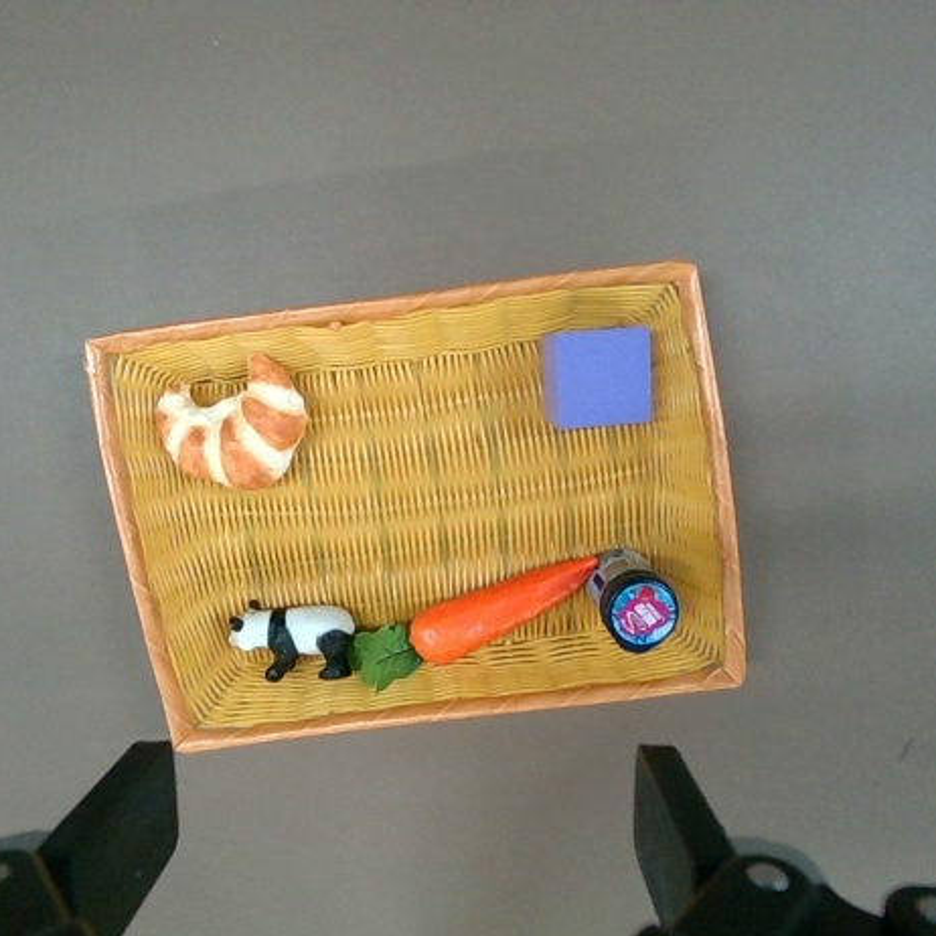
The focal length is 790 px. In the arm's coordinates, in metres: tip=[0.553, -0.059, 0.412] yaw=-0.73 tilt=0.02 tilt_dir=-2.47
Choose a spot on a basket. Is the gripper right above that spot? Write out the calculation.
Basket: pixel (432, 485)
Spot straight below the gripper: (442, 521)
Gap right in the image ≈ -0.008 m
Gap up in the image ≈ 0.027 m
Image right, in the arm's axes = (cos(yaw), sin(yaw)) = (cos(-0.73), sin(-0.73)) = (0.745, -0.667)
Image up, in the arm's axes = (-sin(yaw), cos(yaw)) = (0.667, 0.745)
Move = gap right × image right + gap up × image up = -0.008 × (0.745, -0.667) + 0.027 × (0.667, 0.745) = (0.012, 0.025) m
Goal = tip + move = (0.553, -0.059) + (0.012, 0.025) = (0.565, -0.034) m
Length of the move = √(0.012² + 0.025²) = 0.028 m
Lined up (within 0.02 m)? 0.028 ≥ 0.02, so no
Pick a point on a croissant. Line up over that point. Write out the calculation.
Croissant: pixel (238, 444)
Spot straight below the gripper: (442, 521)
Gap right in the image ≈ -0.133 m
Gap up in the image ≈ 0.061 m
Image right, in the arm's axes = (cos(yaw), sin(yaw)) = (cos(-0.73), sin(-0.73)) = (0.745, -0.667)
Image up, in the arm's axes = (-sin(yaw), cos(yaw)) = (0.667, 0.745)
Move = gap right × image right + gap up × image up = -0.133 × (0.745, -0.667) + 0.061 × (0.667, 0.745) = (-0.058, 0.134) m
Goal = tip + move = (0.553, -0.059) + (-0.058, 0.134) = (0.495, 0.075) m
Length of the move = √((-0.058)² + 0.134²) = 0.146 m
Lined up already (within 0.02 m)? 0.146 ≥ 0.02, so no
